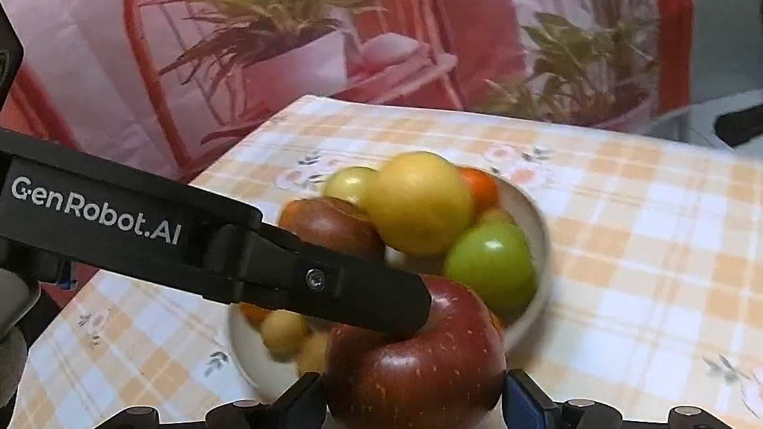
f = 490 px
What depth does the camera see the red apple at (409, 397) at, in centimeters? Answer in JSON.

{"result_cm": 12.2}

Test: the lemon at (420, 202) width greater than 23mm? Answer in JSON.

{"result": true}

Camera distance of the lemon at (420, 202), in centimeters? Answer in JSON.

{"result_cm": 24.5}

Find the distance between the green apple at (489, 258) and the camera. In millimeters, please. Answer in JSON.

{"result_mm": 236}

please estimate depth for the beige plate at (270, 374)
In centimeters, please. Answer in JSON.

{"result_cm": 26.6}

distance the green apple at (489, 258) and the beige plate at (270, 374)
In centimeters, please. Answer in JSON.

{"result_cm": 13.8}

